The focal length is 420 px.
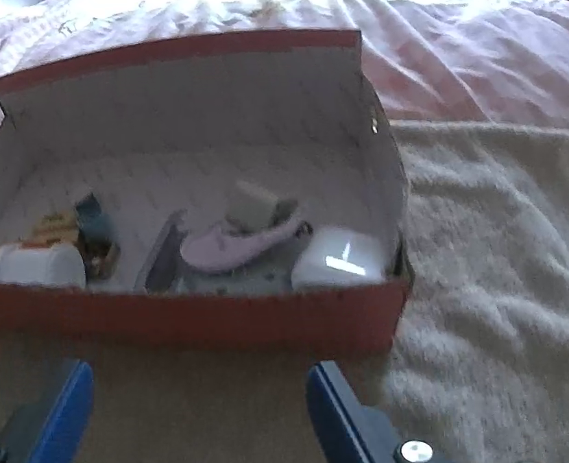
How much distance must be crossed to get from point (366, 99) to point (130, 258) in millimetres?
176

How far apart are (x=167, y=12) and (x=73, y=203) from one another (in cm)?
39.6

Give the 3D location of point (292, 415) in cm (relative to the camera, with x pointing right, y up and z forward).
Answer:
(0.6, -7.8, 16.9)

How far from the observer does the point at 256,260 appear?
0.20m

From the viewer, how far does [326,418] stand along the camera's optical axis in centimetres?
9.6

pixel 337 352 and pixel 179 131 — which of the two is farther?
pixel 179 131

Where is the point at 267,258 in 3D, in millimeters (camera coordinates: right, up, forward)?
(-8, -13, 199)

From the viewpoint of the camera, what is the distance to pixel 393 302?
0.16 meters

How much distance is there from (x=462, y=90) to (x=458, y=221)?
0.549ft

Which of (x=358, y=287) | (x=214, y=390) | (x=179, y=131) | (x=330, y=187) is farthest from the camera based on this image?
(x=179, y=131)

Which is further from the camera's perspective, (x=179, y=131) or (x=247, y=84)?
(x=179, y=131)

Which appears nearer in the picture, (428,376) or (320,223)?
(428,376)

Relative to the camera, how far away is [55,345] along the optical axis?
0.19 metres

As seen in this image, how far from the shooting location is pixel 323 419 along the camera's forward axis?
0.10 meters

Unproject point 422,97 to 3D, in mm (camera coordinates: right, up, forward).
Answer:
(129, 120, 354)

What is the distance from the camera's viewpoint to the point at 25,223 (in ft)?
0.86

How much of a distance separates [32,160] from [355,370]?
0.30m

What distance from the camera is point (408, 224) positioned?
245mm

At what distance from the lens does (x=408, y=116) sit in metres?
0.34

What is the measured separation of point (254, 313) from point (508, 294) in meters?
0.14

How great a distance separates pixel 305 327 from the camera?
0.567 feet

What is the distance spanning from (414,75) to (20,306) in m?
0.38

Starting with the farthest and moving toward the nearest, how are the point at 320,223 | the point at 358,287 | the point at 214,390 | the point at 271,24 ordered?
the point at 271,24, the point at 320,223, the point at 214,390, the point at 358,287
